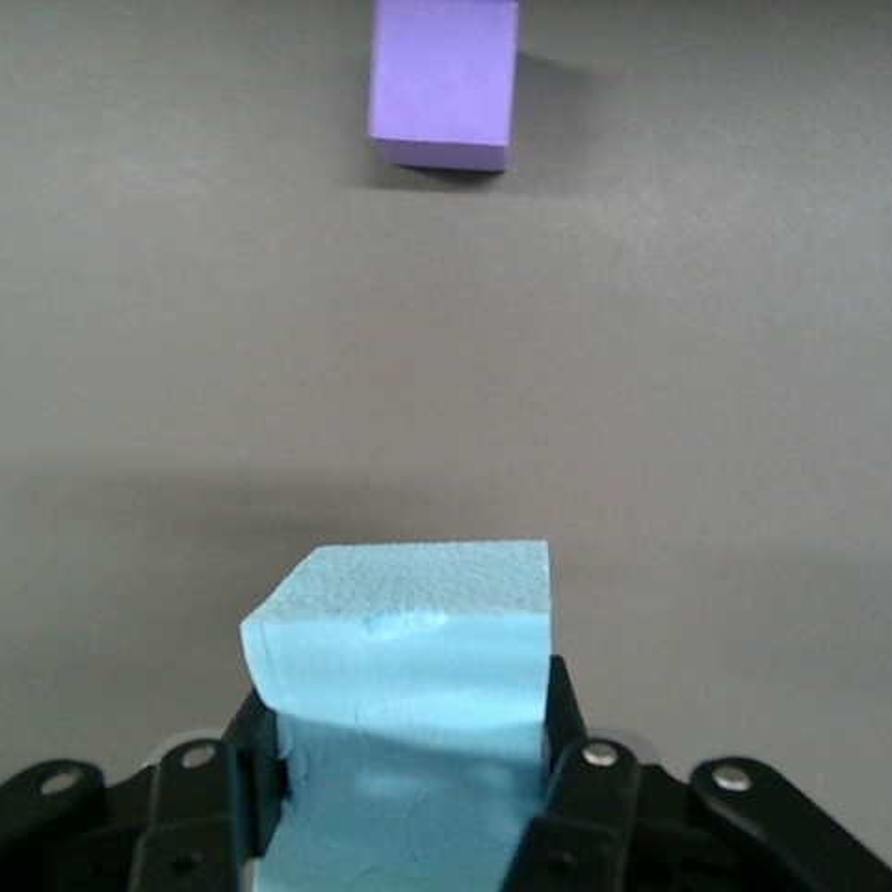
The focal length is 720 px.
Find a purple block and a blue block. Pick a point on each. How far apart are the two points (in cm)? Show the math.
Purple block: at (441, 69), depth ≈ 31.1 cm
Blue block: at (396, 658), depth ≈ 14.8 cm
Offset in the image plane ≈ 20.8 cm
Depth offset = 31.1 - 14.8 = 16.3 cm
Straight-line distance = √(offset in the image plane² + depth offset²) = √(20.8² + 16.3²) = 26.4 cm
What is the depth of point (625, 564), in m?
0.408
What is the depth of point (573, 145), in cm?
37.1
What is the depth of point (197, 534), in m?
0.425
